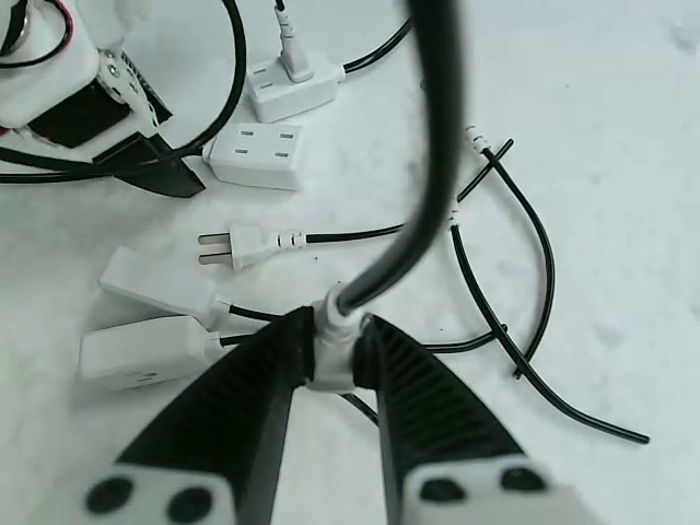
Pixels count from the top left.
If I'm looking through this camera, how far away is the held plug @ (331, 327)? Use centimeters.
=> 12.7 centimeters
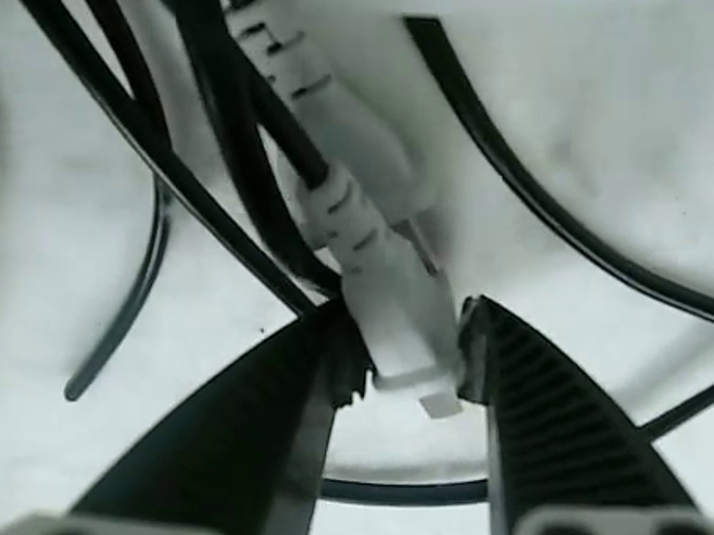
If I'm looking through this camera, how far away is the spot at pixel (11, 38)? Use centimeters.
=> 11.7 centimeters
